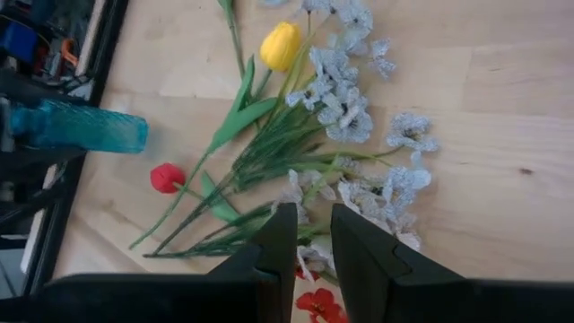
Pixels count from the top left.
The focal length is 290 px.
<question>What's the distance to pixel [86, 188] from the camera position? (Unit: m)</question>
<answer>0.519</answer>
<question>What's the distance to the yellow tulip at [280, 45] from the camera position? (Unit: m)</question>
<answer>0.261</answer>
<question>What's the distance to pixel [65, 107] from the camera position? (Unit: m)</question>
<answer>0.319</answer>
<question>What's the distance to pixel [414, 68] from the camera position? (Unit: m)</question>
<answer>0.217</answer>
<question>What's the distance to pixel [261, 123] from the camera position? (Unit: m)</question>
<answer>0.299</answer>
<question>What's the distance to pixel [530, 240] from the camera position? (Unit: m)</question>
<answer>0.161</answer>
